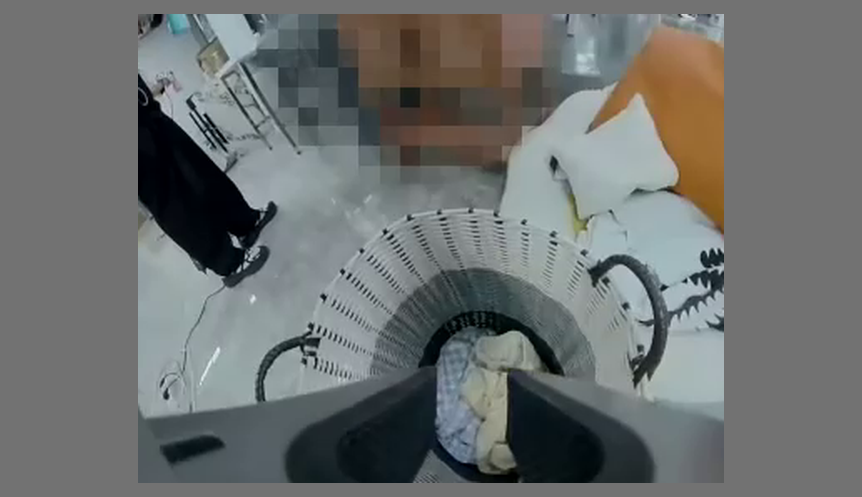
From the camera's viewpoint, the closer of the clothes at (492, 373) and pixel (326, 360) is pixel (326, 360).
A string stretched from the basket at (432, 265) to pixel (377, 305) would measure 11 cm.
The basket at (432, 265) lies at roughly 43 cm from the camera.
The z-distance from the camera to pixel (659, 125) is 38 cm.
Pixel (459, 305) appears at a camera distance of 51 cm.
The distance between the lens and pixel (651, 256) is 36 cm.
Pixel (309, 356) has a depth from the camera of 28 cm.
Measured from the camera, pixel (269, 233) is 124 cm away.
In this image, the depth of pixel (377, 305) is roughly 40 cm.
